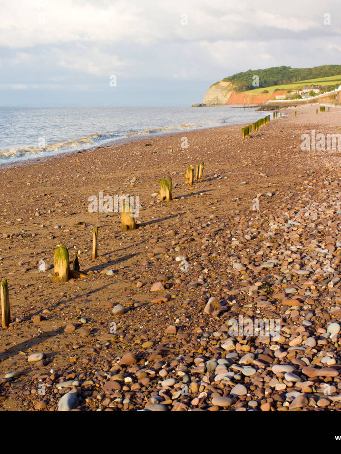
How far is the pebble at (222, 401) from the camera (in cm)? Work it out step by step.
Edges: (212, 394), (234, 401)
Actual size ≈ 22.3 cm
Size in the image = √((234 - 212)² + (401 - 394)²) = 23 px
Focal length ≈ 430 px
Depth = focal length · actual size / size in the image = 430 · 22.3 / 23 = 416.9 cm
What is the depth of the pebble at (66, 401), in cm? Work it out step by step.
Edges: (57, 403), (78, 403)
Actual size ≈ 21.1 cm
Size in the image = 78 - 57 = 21 px
Depth = focal length · actual size / size in the image = 430 · 21.1 / 21 = 432.0 cm
